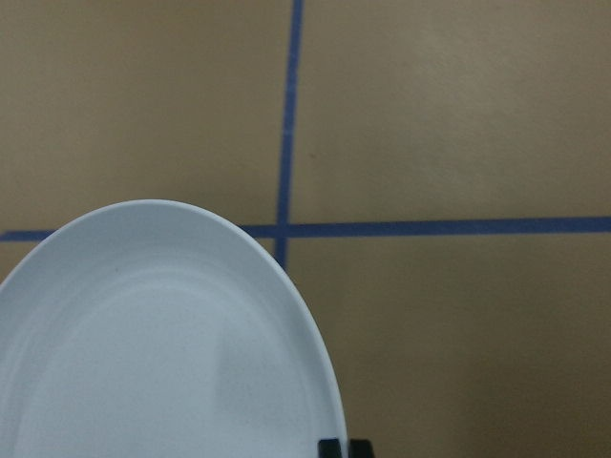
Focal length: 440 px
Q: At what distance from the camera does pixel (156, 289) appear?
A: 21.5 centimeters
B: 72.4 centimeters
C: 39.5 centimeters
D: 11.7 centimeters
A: A
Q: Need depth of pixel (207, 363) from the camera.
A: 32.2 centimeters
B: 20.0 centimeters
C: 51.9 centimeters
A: B
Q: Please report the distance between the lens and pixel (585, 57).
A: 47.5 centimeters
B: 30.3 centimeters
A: B
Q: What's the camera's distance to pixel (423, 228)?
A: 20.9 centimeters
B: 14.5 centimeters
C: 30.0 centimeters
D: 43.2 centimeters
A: C
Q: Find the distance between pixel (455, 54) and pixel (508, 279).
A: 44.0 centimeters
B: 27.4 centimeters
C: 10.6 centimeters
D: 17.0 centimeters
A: D
